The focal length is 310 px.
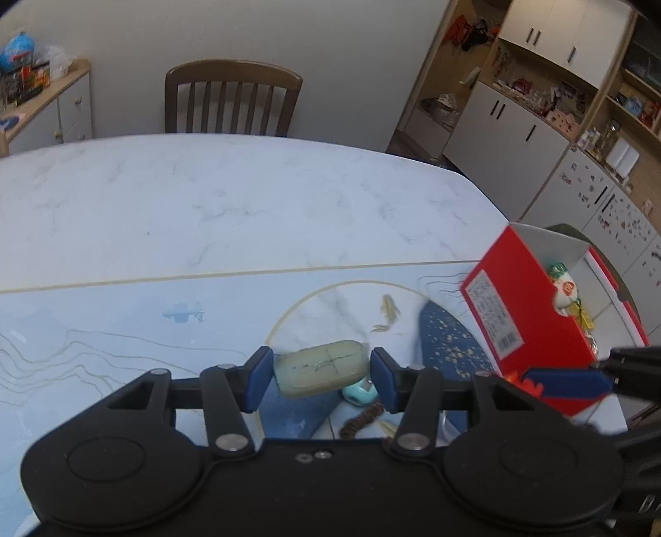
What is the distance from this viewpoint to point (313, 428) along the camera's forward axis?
20.7cm

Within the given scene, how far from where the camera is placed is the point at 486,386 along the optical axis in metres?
0.08

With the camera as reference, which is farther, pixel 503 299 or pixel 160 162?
pixel 160 162

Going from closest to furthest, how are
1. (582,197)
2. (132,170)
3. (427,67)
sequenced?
(132,170) < (582,197) < (427,67)

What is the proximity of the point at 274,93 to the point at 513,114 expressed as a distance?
1846 mm

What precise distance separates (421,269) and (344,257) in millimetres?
99

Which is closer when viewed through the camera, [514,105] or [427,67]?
[514,105]

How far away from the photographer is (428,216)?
45.0cm

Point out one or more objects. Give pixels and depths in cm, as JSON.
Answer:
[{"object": "open red cardboard box", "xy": [533, 331], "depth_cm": 25.2}, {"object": "marble-patterned desk", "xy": [248, 215], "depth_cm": 33.7}]

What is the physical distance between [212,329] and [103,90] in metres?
1.07

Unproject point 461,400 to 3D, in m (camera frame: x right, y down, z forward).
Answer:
(0.045, 0.039, 0.089)

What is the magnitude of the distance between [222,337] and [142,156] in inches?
12.42

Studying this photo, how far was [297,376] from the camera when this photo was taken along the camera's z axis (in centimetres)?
14.9

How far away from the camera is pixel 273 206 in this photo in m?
0.36

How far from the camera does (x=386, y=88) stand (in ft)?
3.58

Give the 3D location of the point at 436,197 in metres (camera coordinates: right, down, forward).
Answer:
(0.194, -0.148, 0.503)

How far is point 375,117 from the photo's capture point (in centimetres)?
120.1

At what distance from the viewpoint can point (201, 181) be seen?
0.35m
